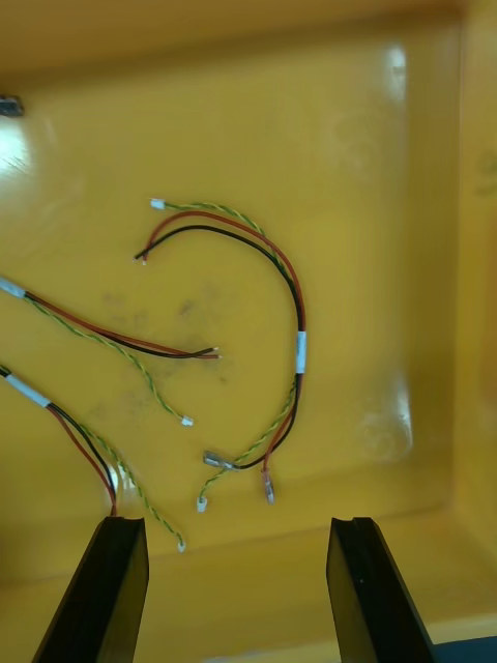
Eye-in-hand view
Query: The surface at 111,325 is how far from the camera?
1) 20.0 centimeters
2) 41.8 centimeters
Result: 1) 20.0 centimeters
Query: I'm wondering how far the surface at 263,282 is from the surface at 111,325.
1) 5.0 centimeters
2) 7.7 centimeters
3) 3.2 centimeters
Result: 2) 7.7 centimeters
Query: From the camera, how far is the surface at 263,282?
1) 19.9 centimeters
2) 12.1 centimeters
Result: 1) 19.9 centimeters
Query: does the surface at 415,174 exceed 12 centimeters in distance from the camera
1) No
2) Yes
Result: 2) Yes
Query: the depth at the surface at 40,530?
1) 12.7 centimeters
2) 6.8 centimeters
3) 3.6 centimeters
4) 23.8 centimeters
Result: 4) 23.8 centimeters
